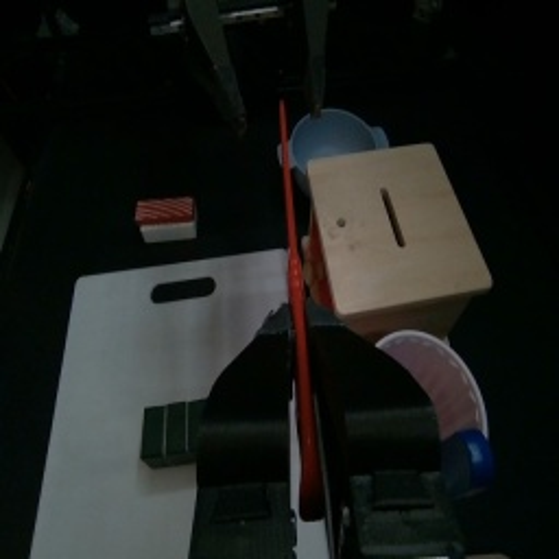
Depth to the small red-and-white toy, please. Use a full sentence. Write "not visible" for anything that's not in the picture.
The small red-and-white toy lies at roughly 44.3 cm from the camera.
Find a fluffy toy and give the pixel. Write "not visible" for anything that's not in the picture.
not visible
